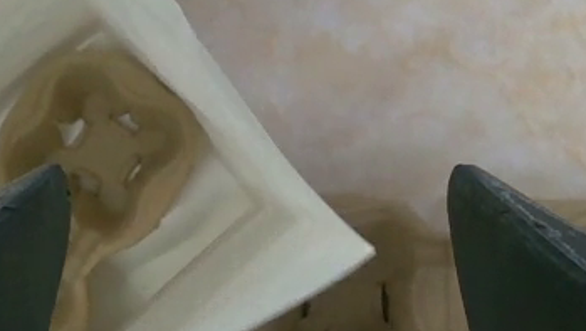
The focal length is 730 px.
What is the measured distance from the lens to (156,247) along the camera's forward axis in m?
0.467

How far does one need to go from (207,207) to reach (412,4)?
0.197 m

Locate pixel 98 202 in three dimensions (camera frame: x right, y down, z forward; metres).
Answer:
(-0.114, 0.021, 0.426)

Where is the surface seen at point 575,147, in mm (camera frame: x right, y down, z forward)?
(177, -12, 459)

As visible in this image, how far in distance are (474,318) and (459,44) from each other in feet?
1.231

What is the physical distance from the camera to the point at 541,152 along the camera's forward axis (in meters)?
0.461

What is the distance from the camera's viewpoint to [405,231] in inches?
15.29

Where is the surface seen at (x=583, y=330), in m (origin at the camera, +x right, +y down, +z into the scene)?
(0.035, 0.019, 0.090)

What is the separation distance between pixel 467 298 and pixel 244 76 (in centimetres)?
37.8

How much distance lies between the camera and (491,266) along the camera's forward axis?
4.90 inches

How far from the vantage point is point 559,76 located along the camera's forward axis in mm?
471

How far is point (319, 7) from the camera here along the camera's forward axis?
507 mm

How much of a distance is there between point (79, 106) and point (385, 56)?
0.203 metres

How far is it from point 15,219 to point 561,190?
1.301 feet

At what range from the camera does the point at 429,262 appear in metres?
0.381

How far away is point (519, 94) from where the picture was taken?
0.472 metres

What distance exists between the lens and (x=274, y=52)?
503 mm
